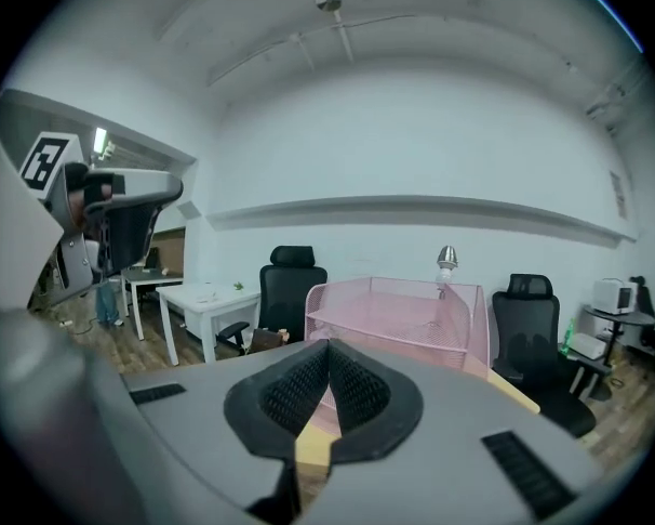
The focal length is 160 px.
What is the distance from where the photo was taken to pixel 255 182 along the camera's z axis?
135.3cm

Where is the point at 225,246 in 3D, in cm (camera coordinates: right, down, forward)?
(-116.2, -18.1, 167.7)

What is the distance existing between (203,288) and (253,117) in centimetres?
191.7

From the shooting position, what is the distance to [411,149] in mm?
939

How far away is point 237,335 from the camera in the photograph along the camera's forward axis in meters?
0.921

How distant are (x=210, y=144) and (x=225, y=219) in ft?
3.424

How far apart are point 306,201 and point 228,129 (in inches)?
65.56

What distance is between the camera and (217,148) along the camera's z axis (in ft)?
5.179

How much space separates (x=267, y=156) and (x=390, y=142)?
3.547 feet

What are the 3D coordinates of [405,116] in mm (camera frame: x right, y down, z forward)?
(605, -1124, 929)

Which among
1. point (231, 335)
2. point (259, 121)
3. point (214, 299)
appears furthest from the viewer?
point (259, 121)

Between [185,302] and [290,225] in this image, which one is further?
[290,225]

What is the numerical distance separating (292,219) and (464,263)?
1.417 m

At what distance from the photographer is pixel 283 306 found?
3.993 ft

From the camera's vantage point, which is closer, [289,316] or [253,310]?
[289,316]

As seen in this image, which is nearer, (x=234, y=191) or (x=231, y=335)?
(x=231, y=335)

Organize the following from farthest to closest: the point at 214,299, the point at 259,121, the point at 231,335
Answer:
the point at 259,121
the point at 214,299
the point at 231,335

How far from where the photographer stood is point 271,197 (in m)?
1.291

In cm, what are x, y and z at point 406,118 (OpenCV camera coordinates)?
(60.9, -110.0, 92.8)

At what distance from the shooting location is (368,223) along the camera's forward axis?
119.3 centimetres

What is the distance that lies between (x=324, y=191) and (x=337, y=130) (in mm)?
550

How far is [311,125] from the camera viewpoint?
3.842ft

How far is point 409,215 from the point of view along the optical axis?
3.598 ft
